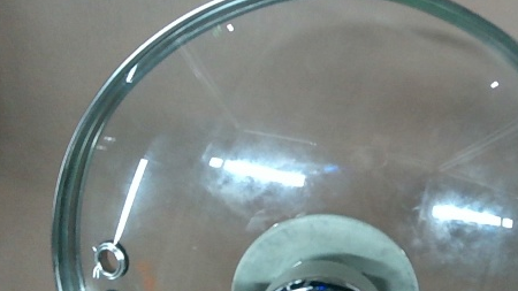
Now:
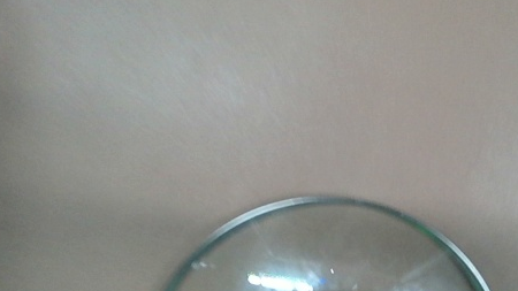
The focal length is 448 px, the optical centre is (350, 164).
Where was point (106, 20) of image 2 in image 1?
out of view
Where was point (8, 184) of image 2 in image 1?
[26, 102]
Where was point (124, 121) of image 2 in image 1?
[122, 35]
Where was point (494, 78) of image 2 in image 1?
out of view
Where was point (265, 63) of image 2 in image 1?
out of view
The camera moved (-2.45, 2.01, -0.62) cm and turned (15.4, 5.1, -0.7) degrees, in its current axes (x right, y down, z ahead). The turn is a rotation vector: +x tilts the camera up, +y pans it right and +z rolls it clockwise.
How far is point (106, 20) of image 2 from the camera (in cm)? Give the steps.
Match in image 1: out of view, so can't triangulate
Estimated depth ≈ 28.8 cm
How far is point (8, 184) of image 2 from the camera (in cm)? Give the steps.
Match in image 1: (26, 102)
Lens distortion: small
Corrected for the turn = (26, 102) rotated by (-15.4, -5.1, 0.7) degrees = (-38, 219)
Disparity in x = -38 - 8 = -46 px
Pixels from centre = -38 - 350 = -388 px
Depth = (focal length · move right - pixels from centre · move ahead) / disparity = (448 · (-2.45) - (-388) · (-0.62)) / (-46) = (-1097.6 - 240.56) / (-46) = -1338.16 / (-46) = 29.1 cm
